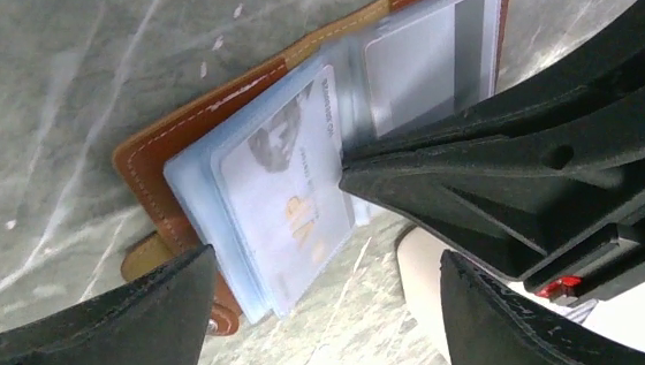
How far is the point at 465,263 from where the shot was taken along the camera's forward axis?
127 millimetres

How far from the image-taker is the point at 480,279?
0.114 meters

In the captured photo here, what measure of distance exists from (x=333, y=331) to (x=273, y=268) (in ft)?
0.387

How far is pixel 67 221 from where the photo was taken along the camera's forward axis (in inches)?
5.84

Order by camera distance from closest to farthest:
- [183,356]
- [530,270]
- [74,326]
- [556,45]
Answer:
[74,326] < [183,356] < [530,270] < [556,45]

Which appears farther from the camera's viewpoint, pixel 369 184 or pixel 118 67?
pixel 369 184

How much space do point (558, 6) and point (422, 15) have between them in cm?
10.6

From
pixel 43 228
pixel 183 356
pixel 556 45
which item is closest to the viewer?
pixel 183 356

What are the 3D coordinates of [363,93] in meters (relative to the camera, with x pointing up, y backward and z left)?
(0.031, -0.177, -0.015)

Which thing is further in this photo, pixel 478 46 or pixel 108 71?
pixel 478 46

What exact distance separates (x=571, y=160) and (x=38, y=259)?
6.30 inches

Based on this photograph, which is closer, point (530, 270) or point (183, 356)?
point (183, 356)

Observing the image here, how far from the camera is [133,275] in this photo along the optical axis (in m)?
0.168

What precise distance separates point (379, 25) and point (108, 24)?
83 mm

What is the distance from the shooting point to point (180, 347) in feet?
0.393

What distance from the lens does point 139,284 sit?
0.109m

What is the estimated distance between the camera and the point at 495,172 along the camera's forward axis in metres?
0.159

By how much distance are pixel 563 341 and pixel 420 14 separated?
123mm

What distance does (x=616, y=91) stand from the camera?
14.9 centimetres

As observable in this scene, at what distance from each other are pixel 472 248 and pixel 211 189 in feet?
0.344

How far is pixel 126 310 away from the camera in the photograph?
0.312 feet

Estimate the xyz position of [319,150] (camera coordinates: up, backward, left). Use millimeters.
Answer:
(11, -177, 1)

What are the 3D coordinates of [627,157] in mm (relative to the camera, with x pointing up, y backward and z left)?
(7, -130, -82)
